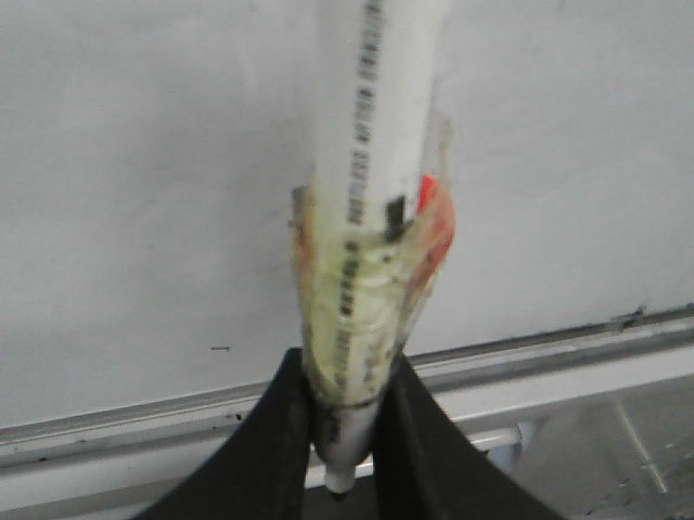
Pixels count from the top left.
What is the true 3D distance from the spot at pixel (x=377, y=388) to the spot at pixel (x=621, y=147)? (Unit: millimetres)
Approx. 90 mm.
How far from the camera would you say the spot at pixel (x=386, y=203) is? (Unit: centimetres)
Approx. 7.1 cm.
